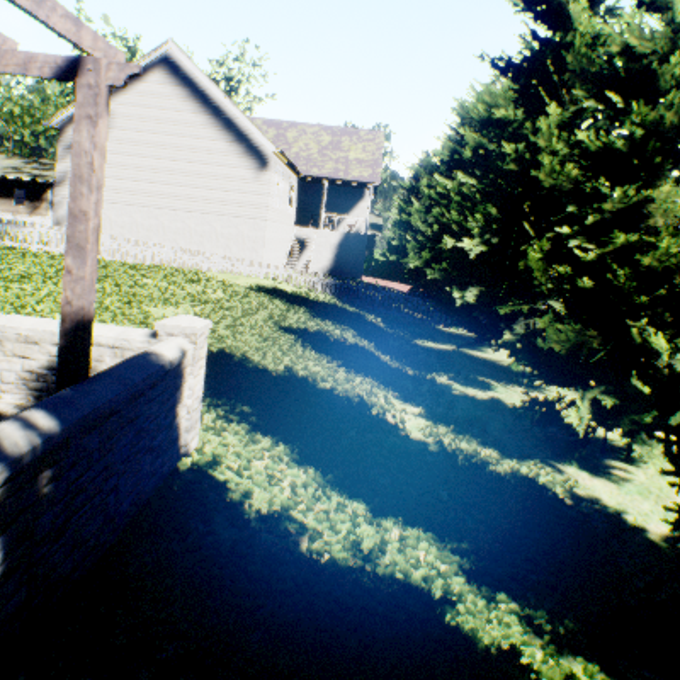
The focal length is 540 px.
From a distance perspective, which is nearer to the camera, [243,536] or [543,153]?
[243,536]

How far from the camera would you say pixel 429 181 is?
47364 millimetres

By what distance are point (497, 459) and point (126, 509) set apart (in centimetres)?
644

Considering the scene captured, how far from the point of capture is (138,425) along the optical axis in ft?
14.7

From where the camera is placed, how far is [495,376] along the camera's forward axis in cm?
1601

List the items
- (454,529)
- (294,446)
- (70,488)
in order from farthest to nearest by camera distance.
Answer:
(294,446) > (454,529) > (70,488)

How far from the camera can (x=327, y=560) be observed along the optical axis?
4860mm

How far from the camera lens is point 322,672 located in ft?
11.8

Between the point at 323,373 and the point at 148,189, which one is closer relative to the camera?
the point at 323,373

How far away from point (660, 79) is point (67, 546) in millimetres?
10209

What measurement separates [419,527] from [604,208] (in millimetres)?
6304

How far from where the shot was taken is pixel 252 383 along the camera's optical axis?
10126mm

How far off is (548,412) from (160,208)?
851 inches

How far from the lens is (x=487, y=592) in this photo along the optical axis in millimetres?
5027

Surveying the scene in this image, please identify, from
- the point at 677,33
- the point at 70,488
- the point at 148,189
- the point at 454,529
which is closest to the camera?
the point at 70,488

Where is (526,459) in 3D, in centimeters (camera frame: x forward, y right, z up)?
(943, 321, -201)

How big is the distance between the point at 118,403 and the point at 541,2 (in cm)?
1455

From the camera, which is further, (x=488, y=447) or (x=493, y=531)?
(x=488, y=447)

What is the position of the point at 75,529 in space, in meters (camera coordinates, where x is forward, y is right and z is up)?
(3.66, -1.64, -1.16)

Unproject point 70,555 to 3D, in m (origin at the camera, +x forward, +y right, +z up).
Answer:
(3.64, -1.66, -1.31)

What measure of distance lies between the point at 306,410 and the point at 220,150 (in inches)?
789

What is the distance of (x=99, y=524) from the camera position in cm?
401

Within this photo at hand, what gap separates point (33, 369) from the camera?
5787 millimetres
